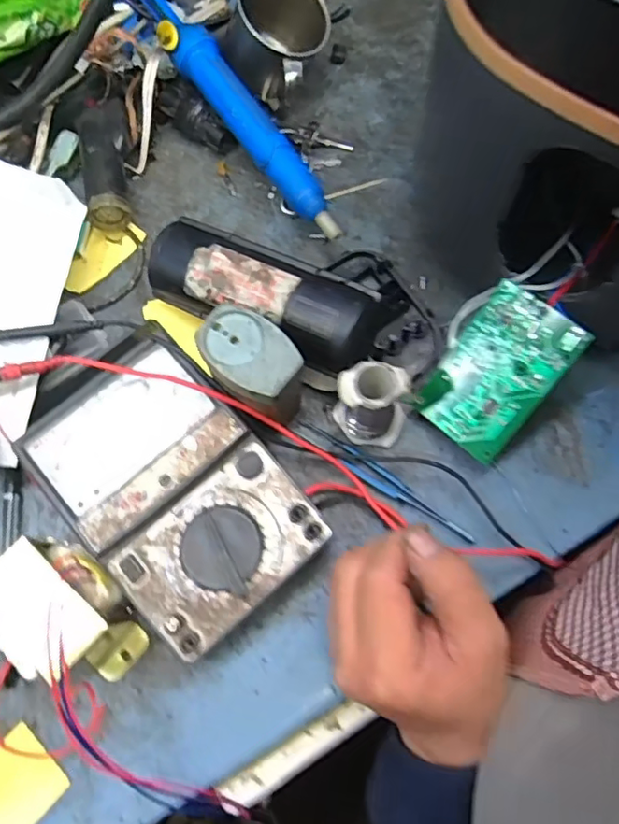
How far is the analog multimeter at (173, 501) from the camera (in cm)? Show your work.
Edges: (83, 385), (260, 606)
Actual size ≈ 17.0 cm
Apparent size = √((260 - 83)² + (606 - 385)²) = 283 px
Focal length ≈ 580 px
Depth = focal length · actual size / apparent size = 580 · 17.0 / 283 = 34.8 cm
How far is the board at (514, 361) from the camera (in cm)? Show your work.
Edges: (551, 305), (444, 434)
Actual size ≈ 10.0 cm
Apparent size = √((551 - 444)² + (434 - 305)²) = 168 px
Depth = focal length · actual size / apparent size = 580 · 10.0 / 168 = 34.5 cm
